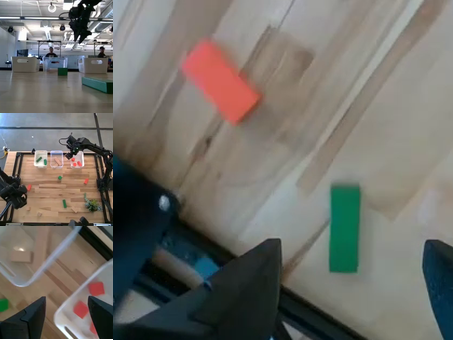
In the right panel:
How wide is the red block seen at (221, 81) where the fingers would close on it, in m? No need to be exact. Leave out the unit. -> 0.03
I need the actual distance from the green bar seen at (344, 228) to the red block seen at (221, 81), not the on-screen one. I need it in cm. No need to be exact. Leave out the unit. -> 15
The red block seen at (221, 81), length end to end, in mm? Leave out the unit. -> 65
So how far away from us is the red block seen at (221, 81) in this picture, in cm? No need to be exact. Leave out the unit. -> 27
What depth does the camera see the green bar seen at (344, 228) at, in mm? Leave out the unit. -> 298
